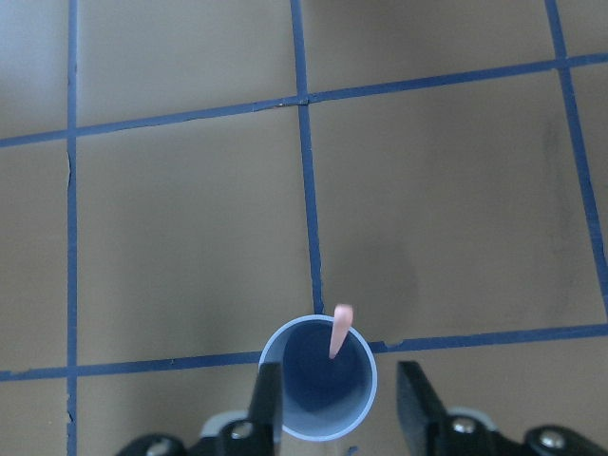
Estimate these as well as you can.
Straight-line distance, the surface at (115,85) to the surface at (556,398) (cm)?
Approximately 53.0 centimetres

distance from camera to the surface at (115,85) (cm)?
Approximately 48.7 centimetres

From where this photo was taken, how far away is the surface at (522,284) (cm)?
Approximately 39.0 centimetres

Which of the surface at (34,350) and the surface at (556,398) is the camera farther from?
The surface at (34,350)

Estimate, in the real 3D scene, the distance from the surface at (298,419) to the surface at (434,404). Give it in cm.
Approximately 20.7 centimetres

